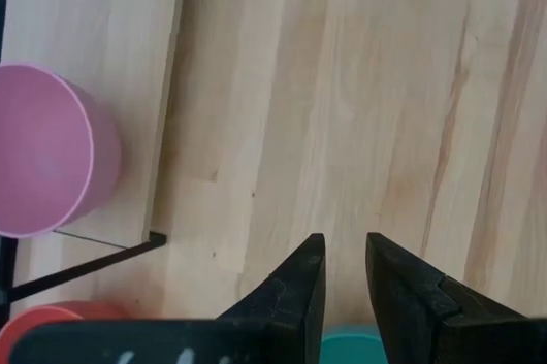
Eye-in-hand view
I want to know the distance between the gripper fingertips and the green bowl at (351,345).
(a) 0.480 m
(b) 0.287 m
(b)
The pink bowl at (53,145), left or right of the fingertips, and how much?
(a) right by 0.285 m
(b) left by 0.285 m
(b)
Still short of the pink bowl at (53,145) after the jaws advance 0.1 m straight ahead?
(a) Yes
(b) No
(a)
